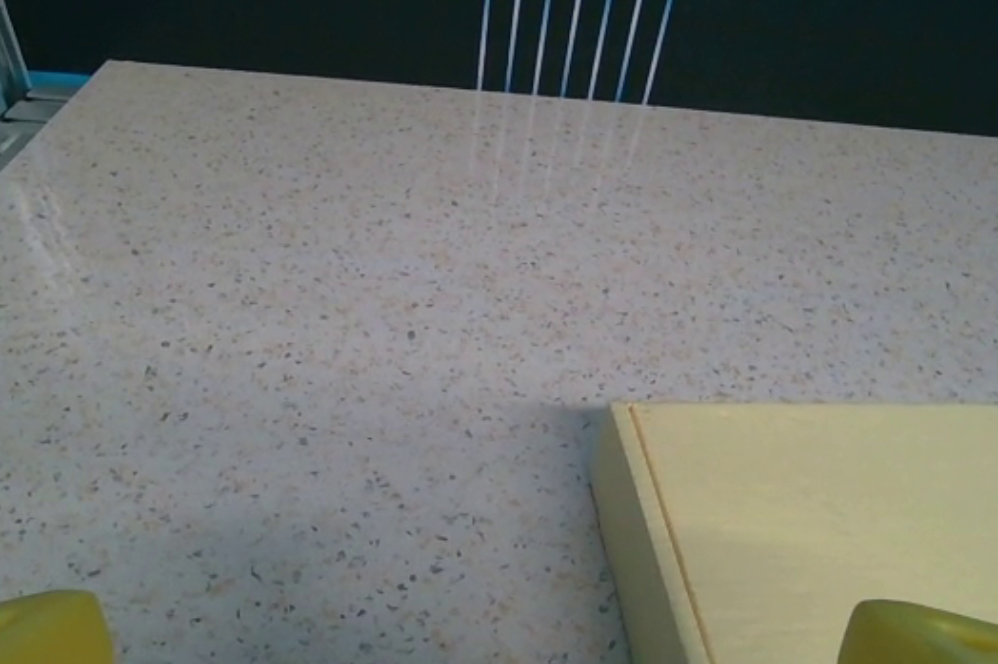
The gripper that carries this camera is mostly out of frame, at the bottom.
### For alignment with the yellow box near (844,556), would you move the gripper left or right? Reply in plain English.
With the gripper as reference, the yellow box near (844,556) sits to the right.

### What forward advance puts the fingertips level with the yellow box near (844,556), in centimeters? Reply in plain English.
Depth-wise, along the approach, the yellow box near (844,556) lies in front of the fingers by 8.8 centimeters.

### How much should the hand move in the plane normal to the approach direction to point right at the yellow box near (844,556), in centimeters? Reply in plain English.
The in-plane displacement from the gripper axis to the yellow box near (844,556) amounts to 10.0 centimeters right and 6.4 centimeters down.

